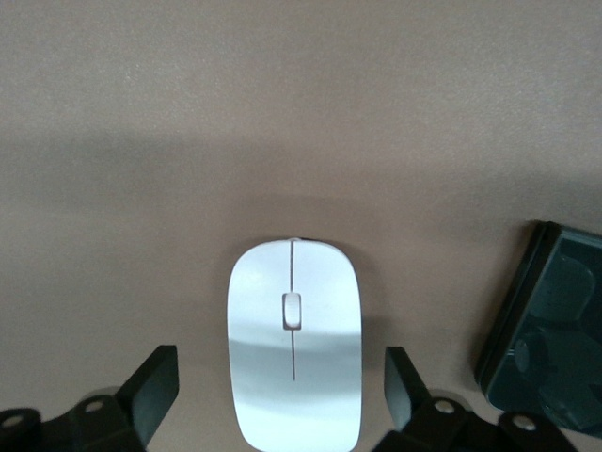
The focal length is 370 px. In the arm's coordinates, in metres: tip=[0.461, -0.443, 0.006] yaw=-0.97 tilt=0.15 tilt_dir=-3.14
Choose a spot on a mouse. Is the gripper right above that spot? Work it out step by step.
Mouse: at (293, 353)
Going straight down, the gripper lands at: (281, 368)
Error right in the picture ~ 0.007 m
Error up in the picture ~ 0.014 m
Picture right, in the arm's axes = (cos(yaw), sin(yaw)) = (cos(-0.97), sin(-0.97)) = (0.565, -0.825)
Picture up, in the arm's axes = (-sin(yaw), cos(yaw)) = (0.825, 0.565)
Move = error right * picture right + error up * picture up = 0.007 * (0.565, -0.825) + 0.014 * (0.825, 0.565) = (0.016, 0.002) m
Target = tip + move = (0.461, -0.443) + (0.016, 0.002) = (0.477, -0.441) m
Distance to move = sqrt(0.016**2 + 0.002**2) = 0.016 m
Lined up (within 0.02 m)? 0.016 < 0.02, so yes
